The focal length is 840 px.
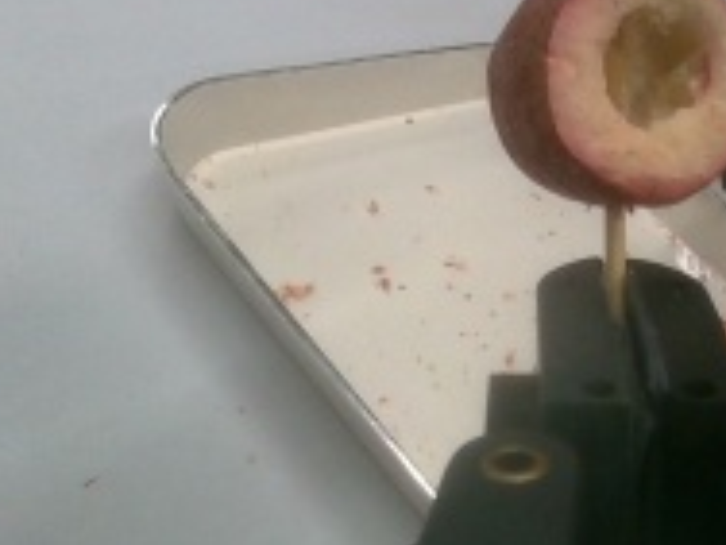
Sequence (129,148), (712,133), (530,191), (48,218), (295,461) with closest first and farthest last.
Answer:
(712,133), (295,461), (48,218), (129,148), (530,191)

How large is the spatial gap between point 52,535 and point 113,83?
5.09 inches

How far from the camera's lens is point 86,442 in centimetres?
16.3

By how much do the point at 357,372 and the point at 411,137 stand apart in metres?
0.093

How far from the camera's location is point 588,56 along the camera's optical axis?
0.083 meters

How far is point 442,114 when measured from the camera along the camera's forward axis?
266 mm

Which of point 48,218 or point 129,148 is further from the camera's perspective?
point 129,148

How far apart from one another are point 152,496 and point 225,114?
0.333ft

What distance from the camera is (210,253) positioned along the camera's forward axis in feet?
0.664

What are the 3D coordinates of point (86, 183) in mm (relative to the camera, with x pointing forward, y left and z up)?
(209, 62, 20)

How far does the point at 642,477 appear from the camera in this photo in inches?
2.95

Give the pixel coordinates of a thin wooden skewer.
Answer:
(612,268)

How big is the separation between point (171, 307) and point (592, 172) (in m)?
0.125

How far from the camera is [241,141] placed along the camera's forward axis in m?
0.227

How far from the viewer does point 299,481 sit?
16.7 cm

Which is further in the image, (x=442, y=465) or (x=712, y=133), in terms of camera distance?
(x=442, y=465)

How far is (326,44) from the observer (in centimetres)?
28.2

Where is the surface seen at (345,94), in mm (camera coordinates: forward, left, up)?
(243, 4, 50)
